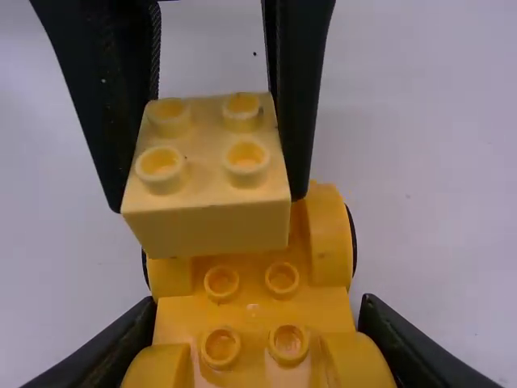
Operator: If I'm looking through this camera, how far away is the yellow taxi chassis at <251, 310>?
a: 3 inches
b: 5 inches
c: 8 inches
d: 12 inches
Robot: a
